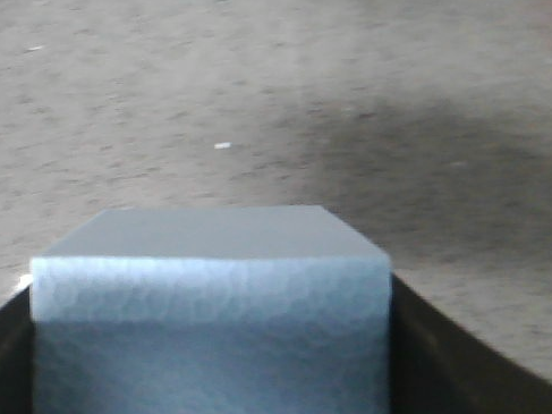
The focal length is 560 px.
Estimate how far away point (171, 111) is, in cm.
27.5
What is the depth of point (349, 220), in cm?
25.7
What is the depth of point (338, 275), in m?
0.095
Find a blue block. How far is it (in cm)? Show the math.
Pixel: (205, 319)
Edges: (33, 319), (388, 319)
Size in pixels = 388 - 33 = 355 px
True size: about 5.7 cm
Distance from the camera = focal length * true size / size in pixels = 560 * 5.7 / 355 = 9.0 cm
